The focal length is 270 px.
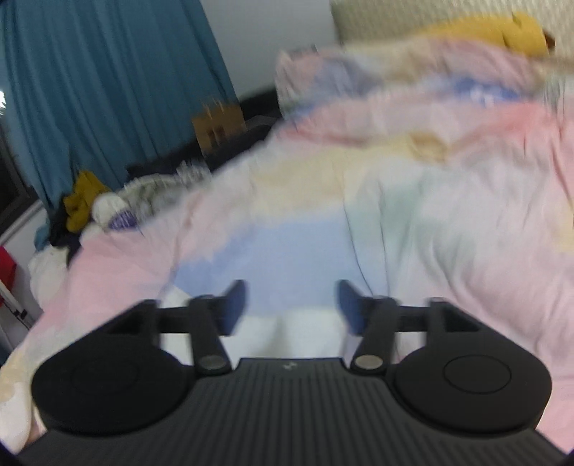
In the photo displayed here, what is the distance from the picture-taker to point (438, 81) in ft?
1.55

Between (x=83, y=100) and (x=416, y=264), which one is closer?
(x=416, y=264)

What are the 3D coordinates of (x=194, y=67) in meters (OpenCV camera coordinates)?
(-0.682, -1.090, 1.539)

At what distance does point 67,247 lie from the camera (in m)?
0.84

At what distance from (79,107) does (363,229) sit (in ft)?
5.29

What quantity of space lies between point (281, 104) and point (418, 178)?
30.97 inches

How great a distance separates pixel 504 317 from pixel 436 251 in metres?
0.10

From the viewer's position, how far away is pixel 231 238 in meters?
0.39

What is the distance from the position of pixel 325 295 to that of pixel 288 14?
149.9cm

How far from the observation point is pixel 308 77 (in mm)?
815

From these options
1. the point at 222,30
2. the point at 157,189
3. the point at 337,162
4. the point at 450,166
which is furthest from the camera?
the point at 222,30

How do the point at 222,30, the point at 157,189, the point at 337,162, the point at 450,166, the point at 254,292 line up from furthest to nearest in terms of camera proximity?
the point at 222,30, the point at 157,189, the point at 337,162, the point at 450,166, the point at 254,292

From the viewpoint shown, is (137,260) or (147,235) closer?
(137,260)

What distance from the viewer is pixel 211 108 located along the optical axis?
140.7cm

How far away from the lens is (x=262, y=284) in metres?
0.32

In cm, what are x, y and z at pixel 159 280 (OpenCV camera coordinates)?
(-20.2, 8.5, 36.2)

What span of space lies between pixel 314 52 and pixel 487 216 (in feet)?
2.60

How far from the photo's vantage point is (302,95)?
0.86 meters

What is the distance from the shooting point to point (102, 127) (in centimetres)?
118.3

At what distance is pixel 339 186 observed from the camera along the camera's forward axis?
1.328 feet

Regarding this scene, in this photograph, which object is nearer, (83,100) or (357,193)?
(357,193)

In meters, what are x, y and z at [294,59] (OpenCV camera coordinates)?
(0.006, -0.608, 0.850)

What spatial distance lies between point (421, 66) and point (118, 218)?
1.14m
